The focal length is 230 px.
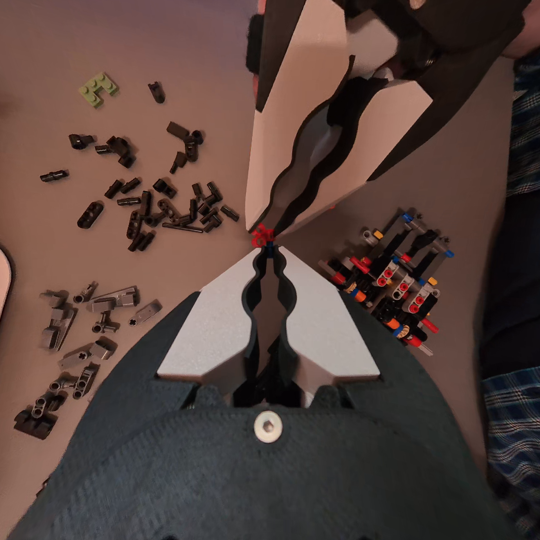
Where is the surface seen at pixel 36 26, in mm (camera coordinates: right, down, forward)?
(-179, -186, 174)

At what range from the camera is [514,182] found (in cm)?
21.7

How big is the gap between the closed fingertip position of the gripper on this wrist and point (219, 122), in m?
0.123

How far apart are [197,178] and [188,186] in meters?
0.010

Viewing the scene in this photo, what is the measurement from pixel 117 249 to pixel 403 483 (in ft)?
0.691

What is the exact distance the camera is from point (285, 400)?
190 millimetres

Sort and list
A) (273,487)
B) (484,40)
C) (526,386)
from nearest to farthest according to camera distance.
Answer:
(273,487) < (484,40) < (526,386)

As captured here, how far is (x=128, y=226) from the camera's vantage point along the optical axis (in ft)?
0.599

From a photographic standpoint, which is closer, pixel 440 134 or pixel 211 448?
pixel 211 448

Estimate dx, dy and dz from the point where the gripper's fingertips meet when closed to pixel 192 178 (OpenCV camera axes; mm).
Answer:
(-64, -61, 37)

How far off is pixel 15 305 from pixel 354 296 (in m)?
0.262

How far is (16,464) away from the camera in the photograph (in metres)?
0.174

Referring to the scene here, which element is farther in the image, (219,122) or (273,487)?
(219,122)

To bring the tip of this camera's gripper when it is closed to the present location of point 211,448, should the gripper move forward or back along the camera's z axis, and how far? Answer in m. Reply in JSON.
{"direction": "back", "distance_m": 0.106}

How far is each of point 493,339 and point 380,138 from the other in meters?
0.214

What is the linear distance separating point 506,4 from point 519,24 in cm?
1.3

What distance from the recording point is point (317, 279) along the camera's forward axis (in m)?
0.101

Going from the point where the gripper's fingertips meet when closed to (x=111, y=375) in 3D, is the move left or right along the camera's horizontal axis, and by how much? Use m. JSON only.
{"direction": "left", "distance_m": 0.044}

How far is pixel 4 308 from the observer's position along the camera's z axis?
17.2cm

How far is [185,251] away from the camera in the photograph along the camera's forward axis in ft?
0.617

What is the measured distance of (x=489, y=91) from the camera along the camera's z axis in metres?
0.217

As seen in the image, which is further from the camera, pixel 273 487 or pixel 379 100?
pixel 379 100

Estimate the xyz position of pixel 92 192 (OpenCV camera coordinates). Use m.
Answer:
(-0.141, -0.061, 0.179)

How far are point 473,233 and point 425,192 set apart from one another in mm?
64

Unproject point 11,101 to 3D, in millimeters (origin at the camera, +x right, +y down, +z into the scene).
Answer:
(-196, -128, 172)

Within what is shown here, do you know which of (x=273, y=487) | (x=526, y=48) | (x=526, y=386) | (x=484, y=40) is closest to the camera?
(x=273, y=487)

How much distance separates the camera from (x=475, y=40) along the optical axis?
85mm
